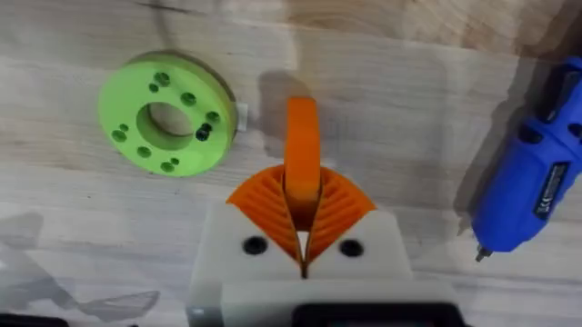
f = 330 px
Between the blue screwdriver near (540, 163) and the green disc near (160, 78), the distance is 24.8 cm.
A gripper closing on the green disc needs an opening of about 8.5 cm.
